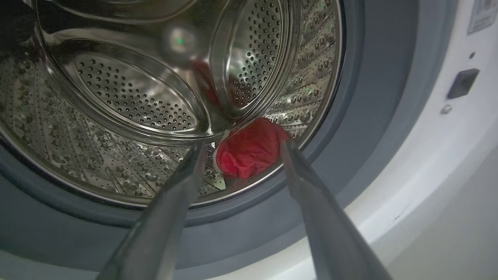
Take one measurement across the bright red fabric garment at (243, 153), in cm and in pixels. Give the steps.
Physical size ≈ 16.1 cm
Opposite edges: (219, 168), (284, 129)
Size in the image = √((284 - 219)² + (168 - 129)²) = 76 px
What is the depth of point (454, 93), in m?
0.150
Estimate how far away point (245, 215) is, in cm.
23.2
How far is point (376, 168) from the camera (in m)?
0.176
